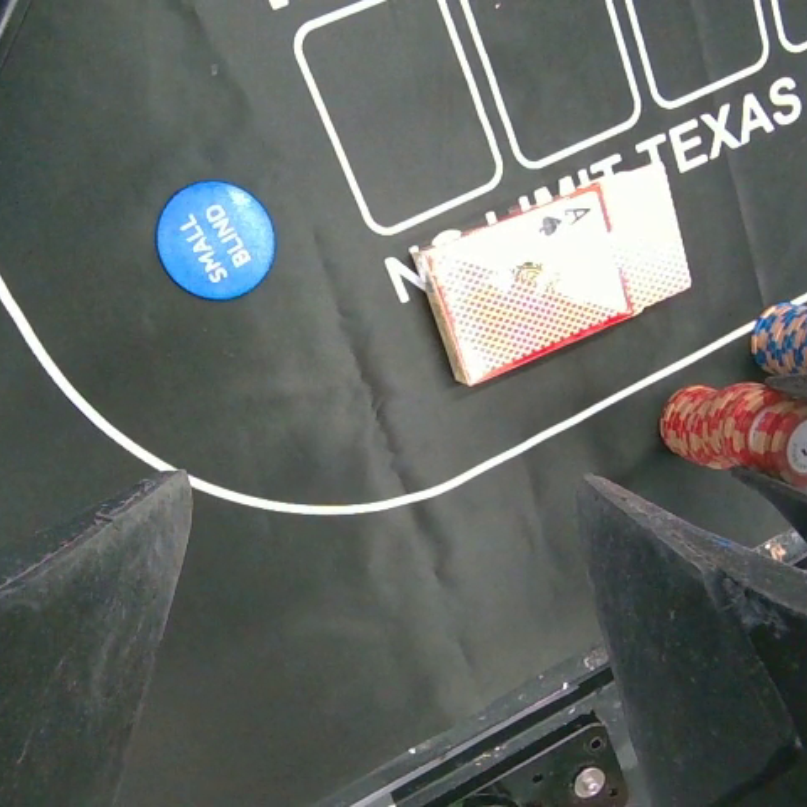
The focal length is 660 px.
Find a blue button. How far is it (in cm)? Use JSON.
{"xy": [217, 231], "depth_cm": 28.1}
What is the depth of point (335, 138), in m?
0.289
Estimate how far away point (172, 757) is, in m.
0.327
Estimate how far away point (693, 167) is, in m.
0.334
